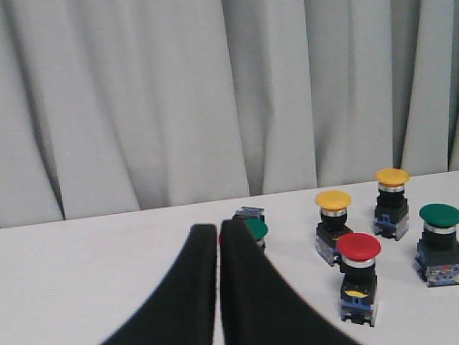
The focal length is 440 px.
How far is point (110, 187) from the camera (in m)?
0.666
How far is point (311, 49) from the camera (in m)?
0.639
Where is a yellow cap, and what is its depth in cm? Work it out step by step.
Location: (332, 199)
Opposite edges: (315, 200), (351, 200)
Apparent size = 351 − 315 = 36 px
Real size ≈ 3.7 cm
Depth = focal length × real size / apparent size = 440 × 3.7 / 36 = 45.2 cm
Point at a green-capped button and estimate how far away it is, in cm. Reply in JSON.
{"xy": [436, 215], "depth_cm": 43.7}
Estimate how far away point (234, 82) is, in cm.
64.2
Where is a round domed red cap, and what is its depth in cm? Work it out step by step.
Location: (360, 247)
Opposite edges: (336, 247), (380, 247)
Apparent size = 380 − 336 = 44 px
Real size ≈ 3.8 cm
Depth = focal length × real size / apparent size = 440 × 3.8 / 44 = 38.0 cm
